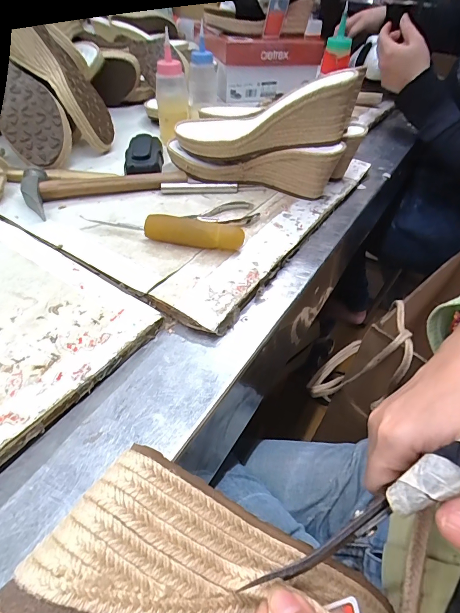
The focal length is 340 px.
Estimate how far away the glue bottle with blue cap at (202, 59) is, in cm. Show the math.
Edges: (201, 20), (201, 107)
True size ≈ 14.6 cm
Size in the image = 107 - 20 = 87 px
Distance = focal length * true size / size in the image = 340 * 14.6 / 87 = 57.1 cm
